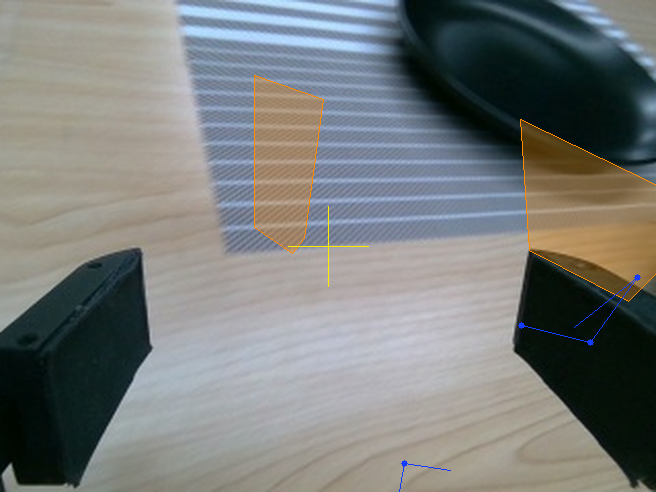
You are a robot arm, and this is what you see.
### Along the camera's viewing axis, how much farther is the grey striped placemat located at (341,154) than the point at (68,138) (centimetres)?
4.9

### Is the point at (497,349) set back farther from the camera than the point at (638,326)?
Yep.

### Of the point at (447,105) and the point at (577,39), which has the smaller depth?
point at (447,105)

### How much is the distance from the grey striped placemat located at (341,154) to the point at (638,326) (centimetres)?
18.1

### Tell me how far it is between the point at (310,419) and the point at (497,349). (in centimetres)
9.1

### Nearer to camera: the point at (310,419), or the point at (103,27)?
point at (310,419)

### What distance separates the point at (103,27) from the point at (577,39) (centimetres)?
35.7

